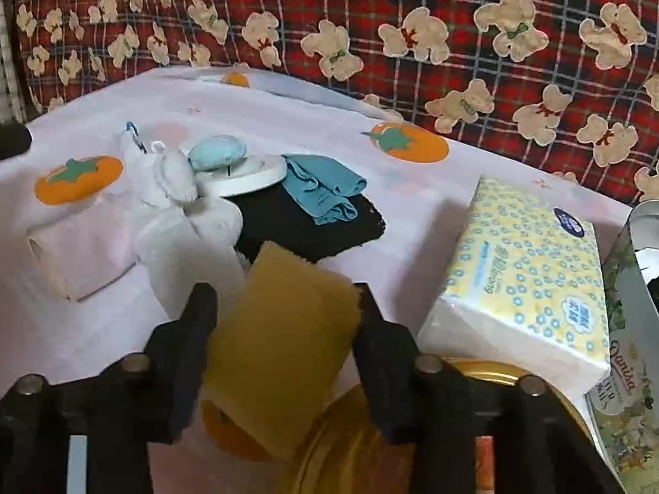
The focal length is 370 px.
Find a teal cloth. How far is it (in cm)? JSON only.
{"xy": [322, 185], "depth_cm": 23.1}
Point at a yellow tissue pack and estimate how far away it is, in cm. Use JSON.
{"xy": [522, 283], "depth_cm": 13.1}
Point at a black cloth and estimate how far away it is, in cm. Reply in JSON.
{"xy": [311, 226], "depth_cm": 21.9}
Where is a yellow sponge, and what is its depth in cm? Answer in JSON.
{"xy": [281, 348], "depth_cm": 10.4}
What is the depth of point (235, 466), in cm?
12.1
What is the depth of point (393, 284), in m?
0.207
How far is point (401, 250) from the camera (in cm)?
23.3
